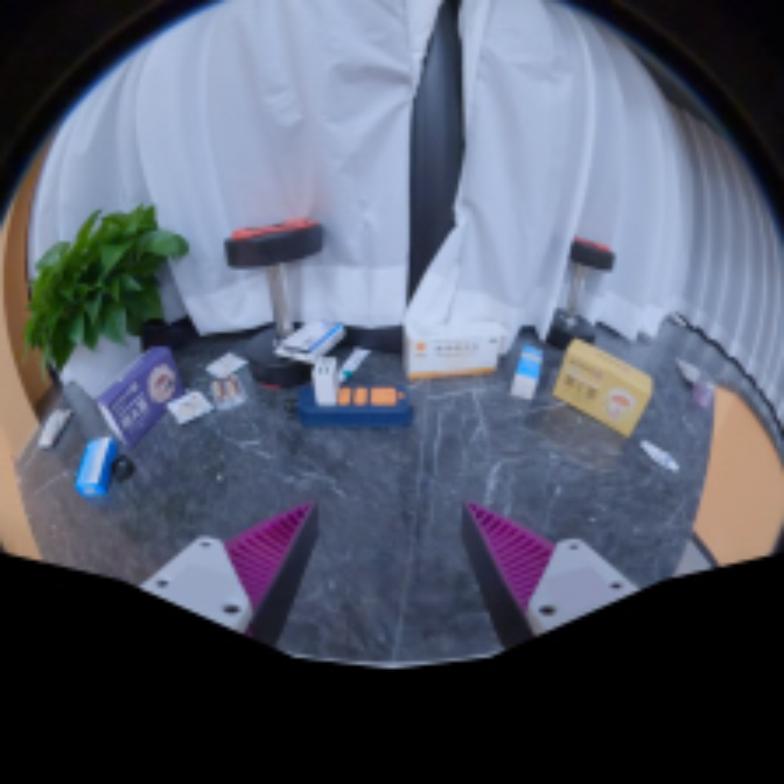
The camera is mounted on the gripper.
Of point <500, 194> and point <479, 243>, point <479, 243> is lower.
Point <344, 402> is 31 mm above the table.
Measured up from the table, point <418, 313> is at 99 mm.
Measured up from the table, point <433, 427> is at 0 mm.
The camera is 306 mm above the table.
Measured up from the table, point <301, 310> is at 89 mm.
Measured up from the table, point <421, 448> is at 0 mm.
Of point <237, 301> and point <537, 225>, point <237, 301> is lower.
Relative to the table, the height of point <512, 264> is 203 mm.
